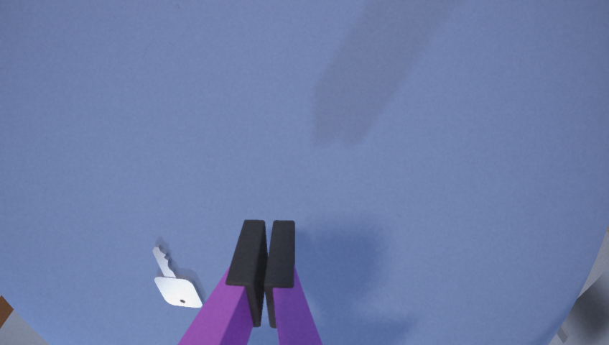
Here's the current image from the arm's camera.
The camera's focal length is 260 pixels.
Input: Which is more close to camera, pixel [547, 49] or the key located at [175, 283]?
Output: pixel [547, 49]
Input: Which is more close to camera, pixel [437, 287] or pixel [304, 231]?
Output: pixel [304, 231]
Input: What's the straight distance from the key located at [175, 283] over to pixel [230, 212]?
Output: 6.4 centimeters
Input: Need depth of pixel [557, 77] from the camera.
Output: 8.5 centimeters
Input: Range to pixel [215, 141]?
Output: 9.8 centimeters
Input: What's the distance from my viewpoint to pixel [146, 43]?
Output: 8.0 centimeters
